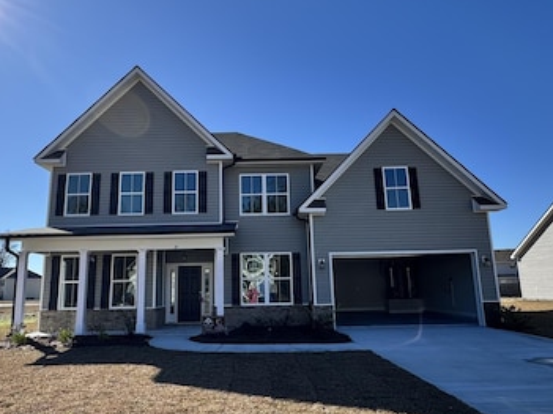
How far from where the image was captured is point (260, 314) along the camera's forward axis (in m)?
14.5

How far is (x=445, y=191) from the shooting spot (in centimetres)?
1518

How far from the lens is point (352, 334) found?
13096mm

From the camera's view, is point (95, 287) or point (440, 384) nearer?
point (440, 384)

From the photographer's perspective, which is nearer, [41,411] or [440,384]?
[41,411]

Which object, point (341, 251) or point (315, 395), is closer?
point (315, 395)

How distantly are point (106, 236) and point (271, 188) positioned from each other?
20.8 feet

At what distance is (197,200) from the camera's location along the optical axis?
593 inches

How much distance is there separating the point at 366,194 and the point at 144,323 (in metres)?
8.88

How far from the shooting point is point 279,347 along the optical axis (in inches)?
427

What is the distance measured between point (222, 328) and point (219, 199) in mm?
4764

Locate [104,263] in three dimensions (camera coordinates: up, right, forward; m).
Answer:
(-2.06, -6.29, 14.43)

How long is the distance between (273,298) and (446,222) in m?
6.77

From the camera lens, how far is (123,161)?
15181 millimetres

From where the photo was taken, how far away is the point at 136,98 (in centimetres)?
1562

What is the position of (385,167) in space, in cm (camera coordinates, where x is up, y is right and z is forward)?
(146, 395, 1531)

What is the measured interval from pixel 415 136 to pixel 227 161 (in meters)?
7.02

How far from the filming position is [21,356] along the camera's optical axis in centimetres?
992

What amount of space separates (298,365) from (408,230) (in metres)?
8.07

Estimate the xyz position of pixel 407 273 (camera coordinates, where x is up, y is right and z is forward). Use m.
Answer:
(-3.23, 6.31, 20.33)

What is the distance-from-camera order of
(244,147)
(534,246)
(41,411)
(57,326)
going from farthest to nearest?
(534,246), (244,147), (57,326), (41,411)

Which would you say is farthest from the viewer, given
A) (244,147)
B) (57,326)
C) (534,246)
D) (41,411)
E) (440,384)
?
(534,246)

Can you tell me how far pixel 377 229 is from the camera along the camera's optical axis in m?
14.8
